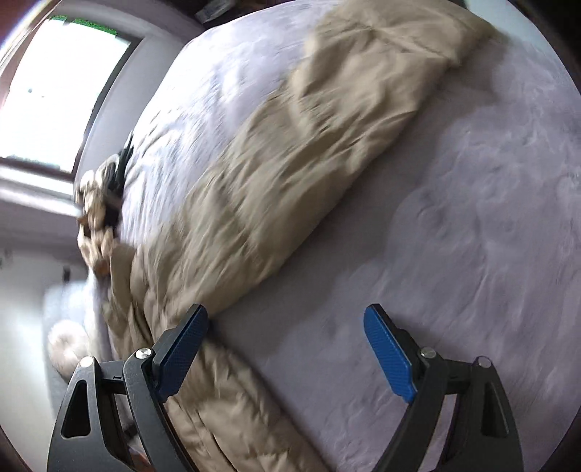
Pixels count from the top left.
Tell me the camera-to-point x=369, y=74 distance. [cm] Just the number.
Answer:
12.1
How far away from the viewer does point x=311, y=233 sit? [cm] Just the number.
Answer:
15.2
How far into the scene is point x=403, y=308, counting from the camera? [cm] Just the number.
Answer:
11.0
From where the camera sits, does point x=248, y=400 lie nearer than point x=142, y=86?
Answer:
yes
